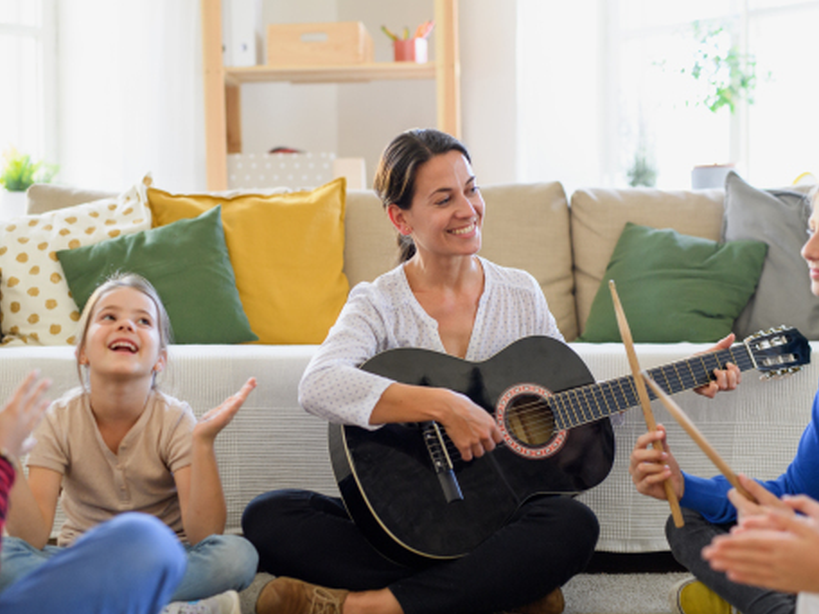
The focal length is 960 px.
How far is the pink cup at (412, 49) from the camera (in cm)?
371.5
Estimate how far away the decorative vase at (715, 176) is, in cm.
311.6
